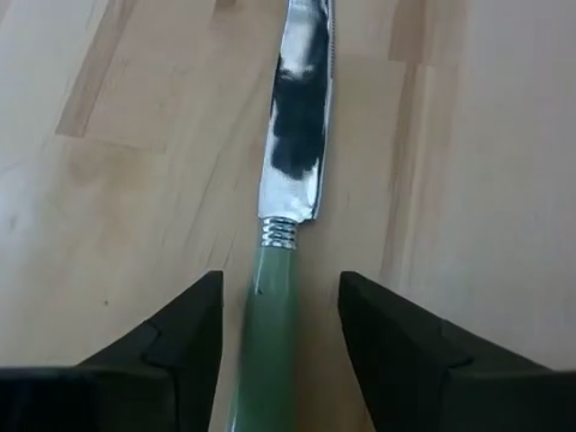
Which horizontal and vertical shift centers the end effector on the knife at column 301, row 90? Reply in plain English.
Go 0.3 inches right and 2.0 inches up.
which direction should the robot hand go, and how much, to face the green handle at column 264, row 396 straight on
Reply in plain English.
Correction is 0.2 inches left and 0.9 inches down.
How far is it, along the gripper's heading, from the fingertips to the knife? Reply in plain English.
Roughly 1.2 inches ahead of the tips.
